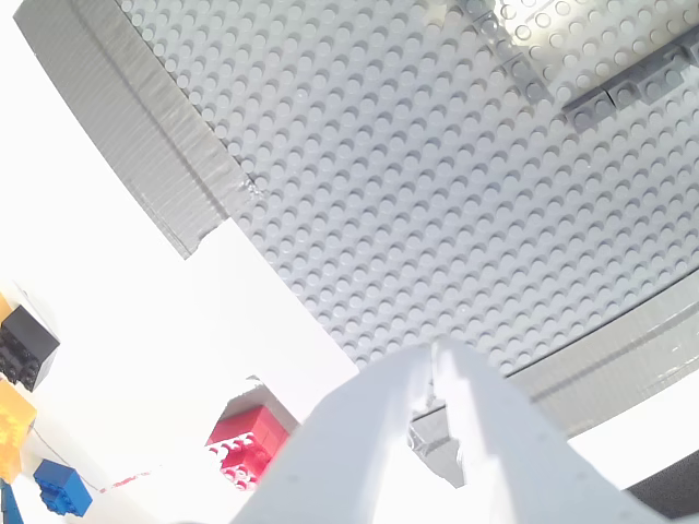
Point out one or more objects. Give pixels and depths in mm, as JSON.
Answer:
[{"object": "red brick", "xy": [246, 438], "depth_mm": 238}, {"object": "grey baseplate", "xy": [437, 164], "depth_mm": 198}]

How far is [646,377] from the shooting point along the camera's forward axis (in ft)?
0.71

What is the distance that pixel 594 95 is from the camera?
0.575 feet

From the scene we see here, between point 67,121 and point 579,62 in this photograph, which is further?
point 67,121

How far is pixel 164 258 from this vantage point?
0.23 metres

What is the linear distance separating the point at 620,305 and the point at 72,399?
28.3 cm

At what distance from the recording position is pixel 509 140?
7.50 inches

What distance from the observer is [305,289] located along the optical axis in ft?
0.74

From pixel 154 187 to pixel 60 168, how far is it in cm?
5.3

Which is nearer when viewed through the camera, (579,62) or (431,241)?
(579,62)

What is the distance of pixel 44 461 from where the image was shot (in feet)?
1.02

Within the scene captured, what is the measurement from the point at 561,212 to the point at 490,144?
3.4 centimetres

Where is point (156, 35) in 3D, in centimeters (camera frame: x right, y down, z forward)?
(-8.4, -7.6, 19.4)

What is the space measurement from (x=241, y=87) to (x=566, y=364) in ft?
0.52

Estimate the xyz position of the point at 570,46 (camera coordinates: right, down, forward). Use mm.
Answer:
(60, -61, 172)

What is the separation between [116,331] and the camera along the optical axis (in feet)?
0.83

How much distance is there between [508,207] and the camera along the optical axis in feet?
0.65

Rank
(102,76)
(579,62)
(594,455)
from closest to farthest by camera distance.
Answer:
(579,62)
(102,76)
(594,455)
